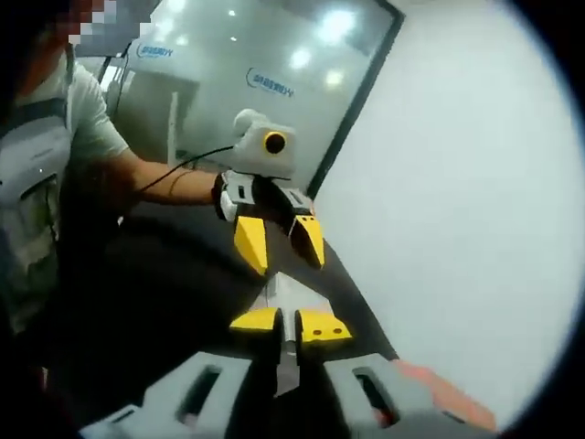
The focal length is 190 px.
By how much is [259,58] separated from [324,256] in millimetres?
916

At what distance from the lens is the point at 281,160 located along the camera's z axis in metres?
0.213

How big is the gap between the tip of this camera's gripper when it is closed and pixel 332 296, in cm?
40.1

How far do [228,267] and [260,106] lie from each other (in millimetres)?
730

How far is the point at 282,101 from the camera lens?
790mm

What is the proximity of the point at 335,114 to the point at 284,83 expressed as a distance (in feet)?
0.980

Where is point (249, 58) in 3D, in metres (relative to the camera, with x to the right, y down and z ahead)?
(-0.188, -0.737, 0.648)

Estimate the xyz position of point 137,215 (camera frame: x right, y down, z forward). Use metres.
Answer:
(-0.390, -0.010, 0.379)

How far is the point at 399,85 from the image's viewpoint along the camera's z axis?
23.70 inches

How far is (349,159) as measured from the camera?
0.836 metres

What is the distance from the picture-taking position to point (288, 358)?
0.870 ft

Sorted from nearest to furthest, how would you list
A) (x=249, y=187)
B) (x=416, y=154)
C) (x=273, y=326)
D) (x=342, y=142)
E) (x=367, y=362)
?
(x=367, y=362)
(x=273, y=326)
(x=249, y=187)
(x=416, y=154)
(x=342, y=142)

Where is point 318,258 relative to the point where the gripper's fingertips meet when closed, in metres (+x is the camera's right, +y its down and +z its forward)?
(0.010, -0.025, 0.021)

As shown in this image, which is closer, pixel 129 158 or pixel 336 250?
pixel 129 158

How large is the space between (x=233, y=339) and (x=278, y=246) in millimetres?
528

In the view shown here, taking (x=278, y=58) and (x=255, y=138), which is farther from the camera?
(x=278, y=58)

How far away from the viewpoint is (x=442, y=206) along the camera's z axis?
393 mm

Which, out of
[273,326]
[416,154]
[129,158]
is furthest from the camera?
[416,154]

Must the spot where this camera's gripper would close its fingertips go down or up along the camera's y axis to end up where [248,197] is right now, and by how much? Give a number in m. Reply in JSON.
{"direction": "up", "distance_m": 0.076}

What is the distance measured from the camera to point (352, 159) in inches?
32.10

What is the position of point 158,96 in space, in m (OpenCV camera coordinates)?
(-0.631, -0.586, 0.619)

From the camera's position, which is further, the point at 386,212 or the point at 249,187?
the point at 386,212

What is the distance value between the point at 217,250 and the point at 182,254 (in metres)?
0.093

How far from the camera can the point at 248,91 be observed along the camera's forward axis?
732 millimetres

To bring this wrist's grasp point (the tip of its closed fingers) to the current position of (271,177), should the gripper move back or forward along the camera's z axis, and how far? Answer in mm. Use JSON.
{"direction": "forward", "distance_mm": 95}

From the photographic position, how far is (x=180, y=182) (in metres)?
0.315

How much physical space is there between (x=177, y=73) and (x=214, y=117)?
319 millimetres
